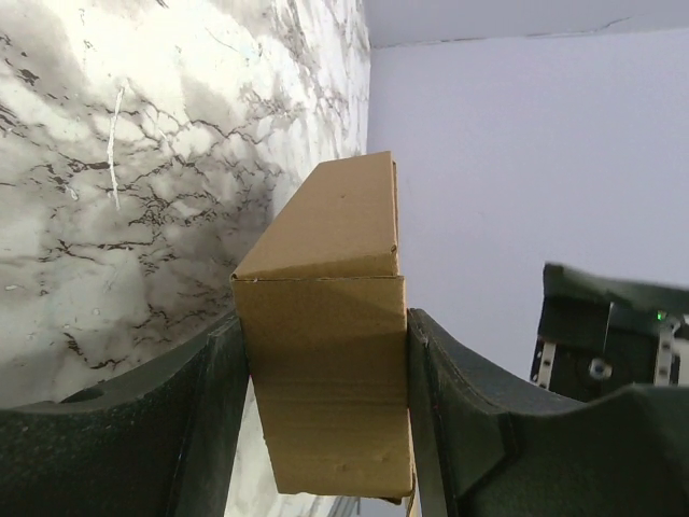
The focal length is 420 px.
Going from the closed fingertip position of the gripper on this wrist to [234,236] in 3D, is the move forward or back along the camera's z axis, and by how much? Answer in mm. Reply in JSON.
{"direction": "forward", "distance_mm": 91}

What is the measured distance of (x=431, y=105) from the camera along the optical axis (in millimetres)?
760

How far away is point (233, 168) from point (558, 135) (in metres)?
0.661

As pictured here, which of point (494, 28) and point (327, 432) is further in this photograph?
point (494, 28)

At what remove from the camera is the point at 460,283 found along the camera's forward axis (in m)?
0.721

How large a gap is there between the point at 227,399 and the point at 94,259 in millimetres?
70

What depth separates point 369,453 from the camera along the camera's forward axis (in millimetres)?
146

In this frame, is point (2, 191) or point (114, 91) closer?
point (2, 191)

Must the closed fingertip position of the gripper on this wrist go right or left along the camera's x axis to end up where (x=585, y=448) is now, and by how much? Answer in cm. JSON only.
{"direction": "right", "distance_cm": 3.1}

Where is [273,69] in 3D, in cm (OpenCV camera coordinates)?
(-5.1, -13.4, 29.0)

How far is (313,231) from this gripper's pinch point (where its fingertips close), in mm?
31

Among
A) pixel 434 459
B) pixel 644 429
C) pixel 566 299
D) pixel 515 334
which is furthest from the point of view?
pixel 515 334

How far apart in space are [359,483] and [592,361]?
274 mm

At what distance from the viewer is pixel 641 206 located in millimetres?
682

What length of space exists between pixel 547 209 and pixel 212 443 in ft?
2.374

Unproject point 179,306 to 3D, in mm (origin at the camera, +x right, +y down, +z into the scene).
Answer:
(-76, 19, 188)

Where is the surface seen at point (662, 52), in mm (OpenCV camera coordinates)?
(524, -353, 697)

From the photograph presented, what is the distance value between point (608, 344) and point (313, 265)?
0.316m

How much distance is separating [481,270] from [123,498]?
0.704m

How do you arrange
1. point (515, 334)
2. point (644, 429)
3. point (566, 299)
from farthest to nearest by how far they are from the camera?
point (515, 334) → point (566, 299) → point (644, 429)

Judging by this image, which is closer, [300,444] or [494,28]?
[300,444]

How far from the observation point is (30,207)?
0.115 metres

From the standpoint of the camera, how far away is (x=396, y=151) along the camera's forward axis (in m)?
0.763

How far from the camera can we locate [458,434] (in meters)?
0.077

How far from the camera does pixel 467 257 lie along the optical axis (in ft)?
2.373

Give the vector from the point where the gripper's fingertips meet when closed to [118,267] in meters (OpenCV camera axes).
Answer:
(-0.075, -0.017, 0.001)

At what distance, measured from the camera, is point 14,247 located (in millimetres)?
111
